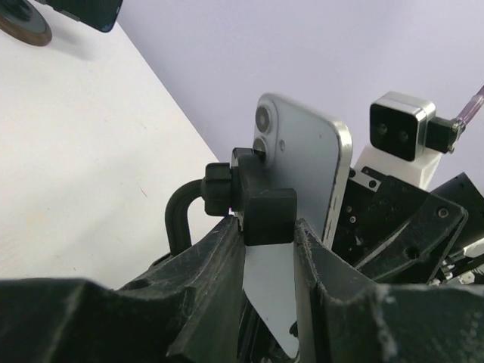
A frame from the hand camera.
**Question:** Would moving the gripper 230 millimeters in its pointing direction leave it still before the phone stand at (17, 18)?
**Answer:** Yes.

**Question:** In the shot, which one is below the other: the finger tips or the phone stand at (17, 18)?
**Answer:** The finger tips.

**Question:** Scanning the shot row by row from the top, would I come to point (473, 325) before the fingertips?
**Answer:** No.

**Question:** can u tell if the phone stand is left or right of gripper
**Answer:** Left.

